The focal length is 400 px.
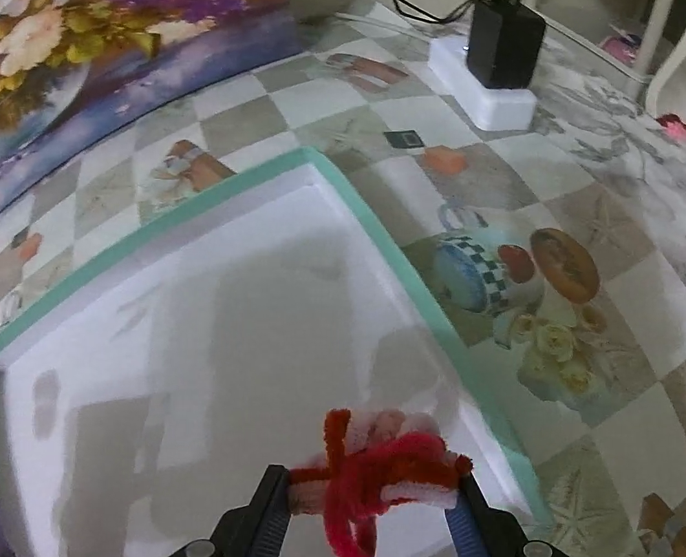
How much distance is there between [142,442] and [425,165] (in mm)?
234

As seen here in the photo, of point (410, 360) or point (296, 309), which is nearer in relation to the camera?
point (410, 360)

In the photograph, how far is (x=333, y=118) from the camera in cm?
28.3

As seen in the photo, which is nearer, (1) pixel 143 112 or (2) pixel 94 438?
(2) pixel 94 438

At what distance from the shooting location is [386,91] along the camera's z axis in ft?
0.990

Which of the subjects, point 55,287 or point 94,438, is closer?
point 94,438

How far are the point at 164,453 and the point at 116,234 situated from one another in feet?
0.535

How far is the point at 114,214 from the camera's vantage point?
10.38 inches

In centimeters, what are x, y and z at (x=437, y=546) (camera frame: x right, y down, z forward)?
(3.9, 11.0, 13.4)

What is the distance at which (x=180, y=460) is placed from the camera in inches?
6.51

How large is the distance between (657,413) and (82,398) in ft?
1.069

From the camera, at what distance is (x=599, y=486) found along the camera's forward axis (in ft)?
0.467

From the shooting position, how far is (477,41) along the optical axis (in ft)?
0.803

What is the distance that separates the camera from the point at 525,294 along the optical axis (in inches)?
7.85

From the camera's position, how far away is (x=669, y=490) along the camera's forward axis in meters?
0.133

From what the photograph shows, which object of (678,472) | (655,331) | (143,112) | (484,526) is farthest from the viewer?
(143,112)

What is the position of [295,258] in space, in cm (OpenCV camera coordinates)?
(-2.6, -1.2, 21.7)

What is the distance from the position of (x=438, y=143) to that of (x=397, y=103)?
56 mm

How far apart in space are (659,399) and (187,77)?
17.94 inches

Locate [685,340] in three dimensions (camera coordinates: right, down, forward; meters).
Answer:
(0.208, 0.024, 0.174)

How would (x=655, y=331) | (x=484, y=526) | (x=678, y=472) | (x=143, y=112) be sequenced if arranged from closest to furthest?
(x=484, y=526) < (x=678, y=472) < (x=655, y=331) < (x=143, y=112)

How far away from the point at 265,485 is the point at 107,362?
156mm

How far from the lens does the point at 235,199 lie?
228 millimetres
